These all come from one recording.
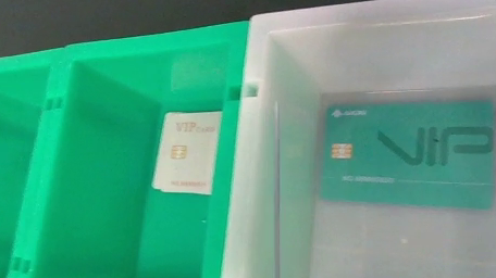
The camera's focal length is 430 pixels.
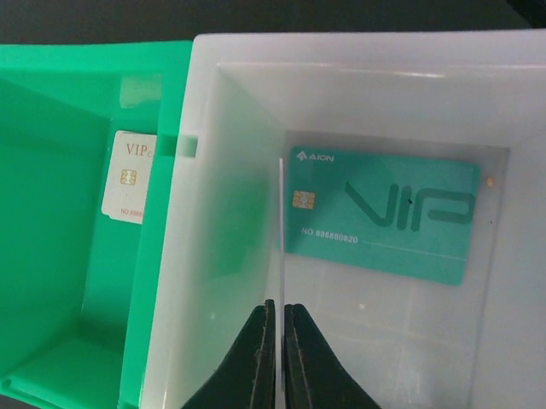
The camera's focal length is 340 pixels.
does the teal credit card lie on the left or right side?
right
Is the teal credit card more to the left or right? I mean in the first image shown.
right
